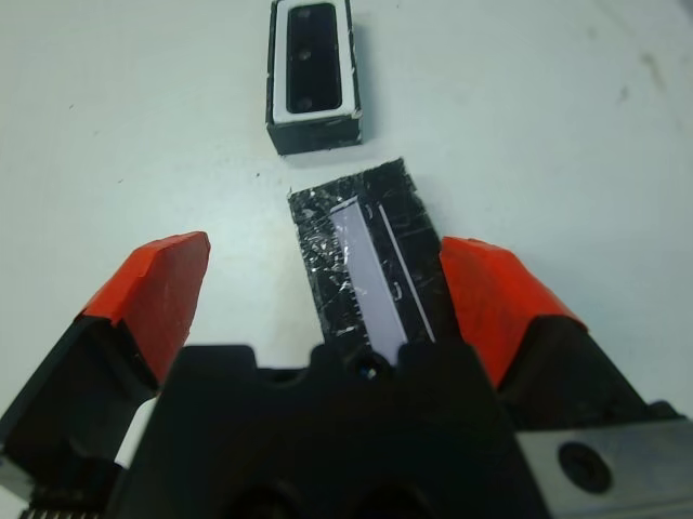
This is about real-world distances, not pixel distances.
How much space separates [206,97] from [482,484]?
0.242 metres

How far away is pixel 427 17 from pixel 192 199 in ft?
0.614

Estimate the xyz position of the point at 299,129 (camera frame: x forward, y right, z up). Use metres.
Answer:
(0.168, -0.014, 0.074)

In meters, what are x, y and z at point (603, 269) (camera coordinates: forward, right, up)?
(0.137, 0.118, 0.001)

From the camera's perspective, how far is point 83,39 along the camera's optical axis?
25.7 centimetres

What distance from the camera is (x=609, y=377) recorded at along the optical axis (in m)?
0.059

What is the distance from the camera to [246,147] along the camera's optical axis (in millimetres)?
193

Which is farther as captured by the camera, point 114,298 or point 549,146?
point 549,146

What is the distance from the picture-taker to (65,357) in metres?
0.063

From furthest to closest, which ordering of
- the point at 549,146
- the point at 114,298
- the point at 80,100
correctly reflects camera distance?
the point at 80,100, the point at 549,146, the point at 114,298

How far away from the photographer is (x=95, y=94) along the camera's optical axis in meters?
0.231

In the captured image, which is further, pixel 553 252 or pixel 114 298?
pixel 553 252

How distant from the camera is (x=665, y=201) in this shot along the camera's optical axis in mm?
143

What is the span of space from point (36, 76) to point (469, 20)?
1.056 ft

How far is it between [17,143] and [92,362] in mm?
256

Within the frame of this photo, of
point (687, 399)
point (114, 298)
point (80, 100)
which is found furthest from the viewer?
point (80, 100)

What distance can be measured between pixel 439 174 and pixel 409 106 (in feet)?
0.159

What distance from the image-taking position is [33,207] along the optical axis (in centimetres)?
20.3

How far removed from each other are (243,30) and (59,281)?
0.671 feet

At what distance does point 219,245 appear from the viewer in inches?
6.78

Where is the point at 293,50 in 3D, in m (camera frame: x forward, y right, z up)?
(0.184, -0.018, 0.125)

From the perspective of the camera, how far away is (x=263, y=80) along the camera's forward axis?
210 millimetres

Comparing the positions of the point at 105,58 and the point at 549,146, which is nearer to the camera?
the point at 549,146
